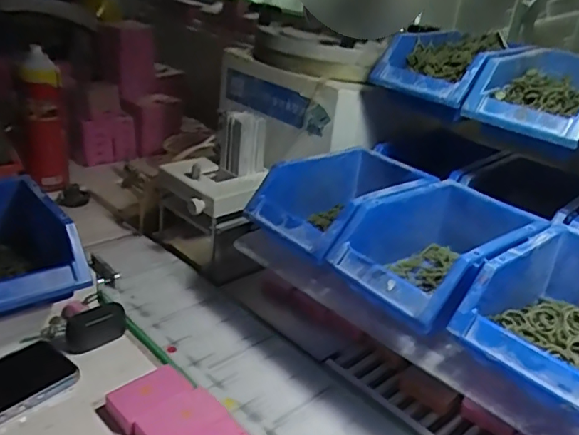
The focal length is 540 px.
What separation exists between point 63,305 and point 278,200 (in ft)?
0.860

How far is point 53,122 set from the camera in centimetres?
94.1

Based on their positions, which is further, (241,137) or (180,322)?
(241,137)

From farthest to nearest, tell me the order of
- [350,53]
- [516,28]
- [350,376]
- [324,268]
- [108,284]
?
[516,28] > [350,53] > [108,284] > [350,376] > [324,268]

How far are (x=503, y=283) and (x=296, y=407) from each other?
221 millimetres

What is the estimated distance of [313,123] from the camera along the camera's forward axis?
708 millimetres

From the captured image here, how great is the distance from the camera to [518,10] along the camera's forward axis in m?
0.989

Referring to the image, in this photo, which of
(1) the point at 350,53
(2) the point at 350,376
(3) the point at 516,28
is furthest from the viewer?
(3) the point at 516,28

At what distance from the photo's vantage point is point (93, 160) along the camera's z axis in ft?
3.799

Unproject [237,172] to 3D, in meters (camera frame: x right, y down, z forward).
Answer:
(-0.070, -0.060, 0.740)

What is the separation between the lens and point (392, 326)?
47.0 cm

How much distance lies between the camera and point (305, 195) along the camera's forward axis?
24.49 inches

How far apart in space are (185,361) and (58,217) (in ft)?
0.662

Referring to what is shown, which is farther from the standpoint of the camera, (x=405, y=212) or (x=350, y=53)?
(x=350, y=53)

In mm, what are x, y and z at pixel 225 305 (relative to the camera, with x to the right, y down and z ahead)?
(-76, 105, 652)

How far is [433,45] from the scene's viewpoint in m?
0.652

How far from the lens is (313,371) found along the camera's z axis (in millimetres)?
561

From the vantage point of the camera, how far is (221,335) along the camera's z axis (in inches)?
23.45

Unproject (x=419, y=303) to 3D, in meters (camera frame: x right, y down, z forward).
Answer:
(0.106, 0.070, 0.438)

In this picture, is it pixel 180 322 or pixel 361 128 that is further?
pixel 361 128

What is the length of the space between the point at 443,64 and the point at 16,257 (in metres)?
0.520

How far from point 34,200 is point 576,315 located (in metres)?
0.570

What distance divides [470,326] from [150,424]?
0.922 feet
